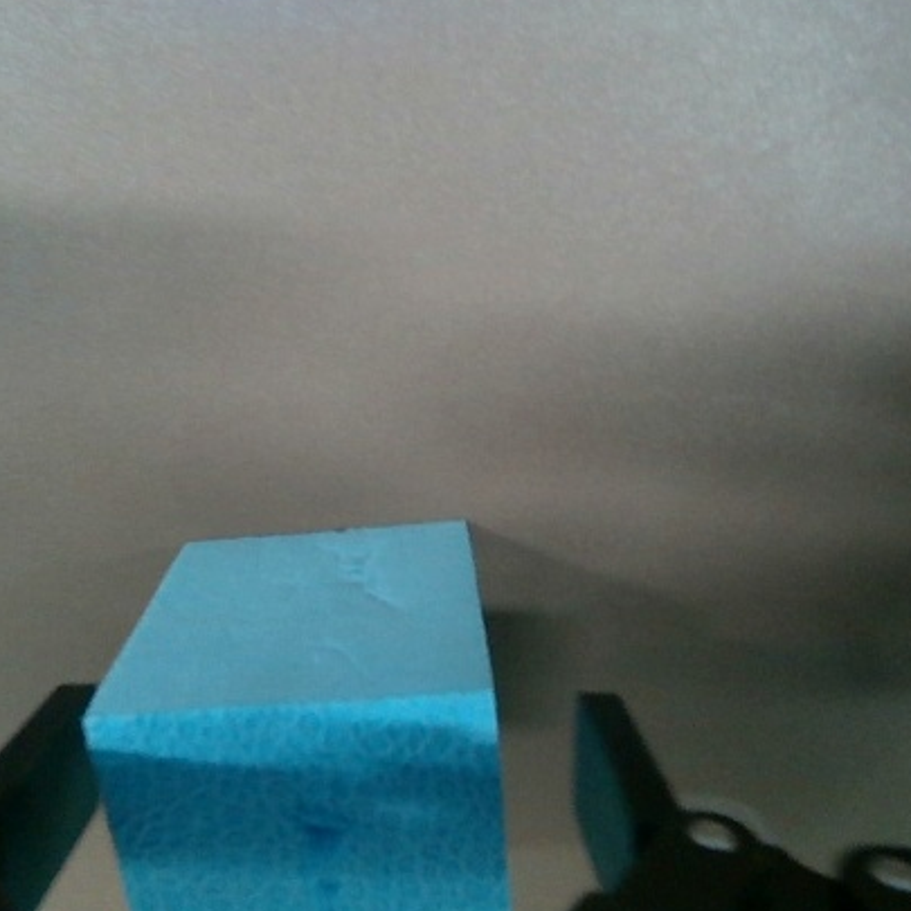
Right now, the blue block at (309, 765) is 5.0 cm from the gripper tips.
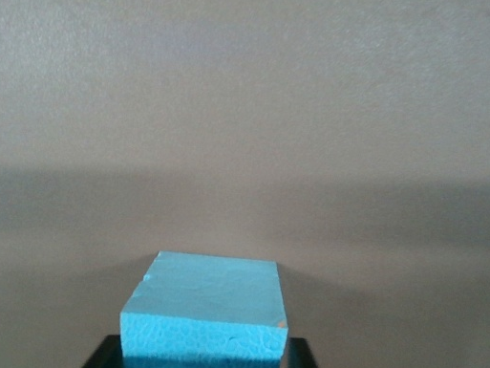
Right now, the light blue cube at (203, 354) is 4.5 cm from the gripper tips.
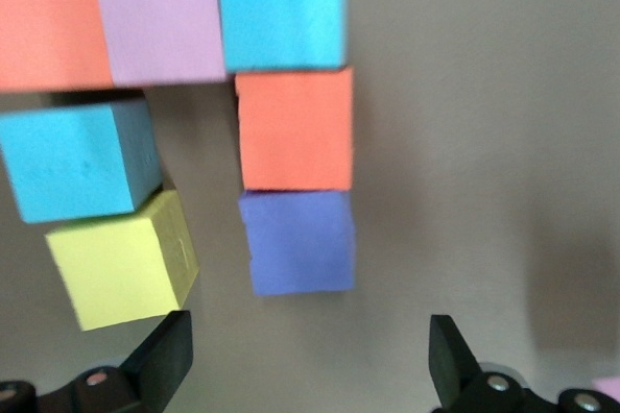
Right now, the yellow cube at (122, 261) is 13.3 cm from the gripper tips.
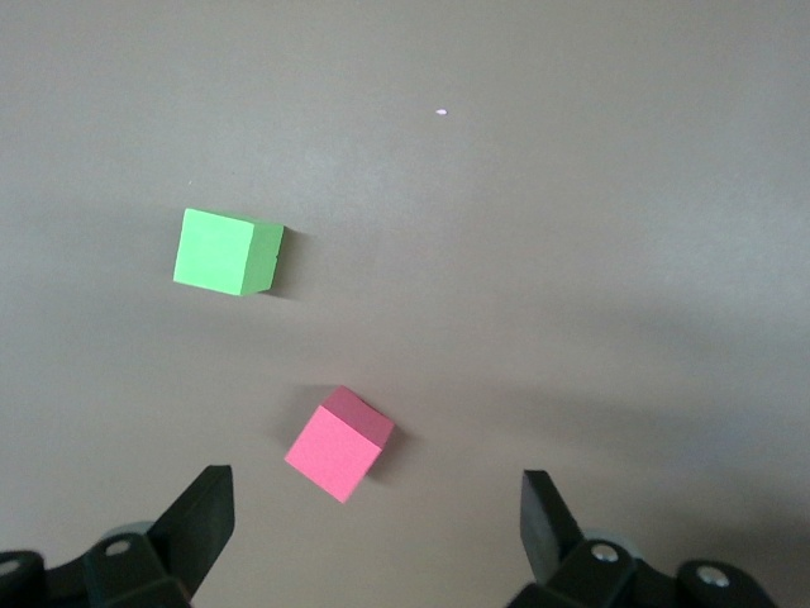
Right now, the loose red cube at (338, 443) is 23.7 cm from the gripper tips.
